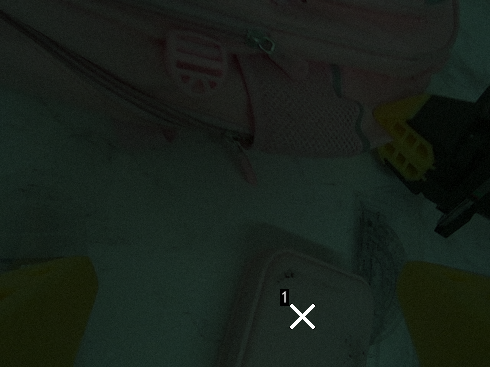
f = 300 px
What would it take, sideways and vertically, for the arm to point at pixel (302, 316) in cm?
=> right: 3.2, down: 7.8
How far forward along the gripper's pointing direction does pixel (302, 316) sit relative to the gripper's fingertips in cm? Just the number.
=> 4.3
